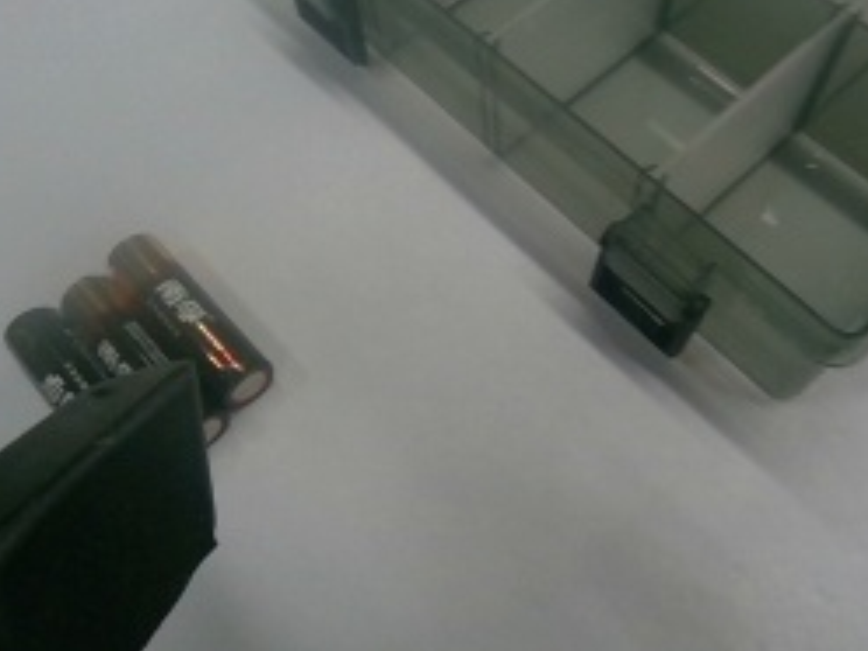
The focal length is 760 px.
### Measure longest side of the upright-leaning battery at (211, 344). Measure in inches.
2.0

### How much jaw opening does the upright-leaning battery at (211, 344) require? Measure in inches.
0.6

### For this image, determine the depth of the upright-leaning battery at (211, 344). Measure in inches.
6.8

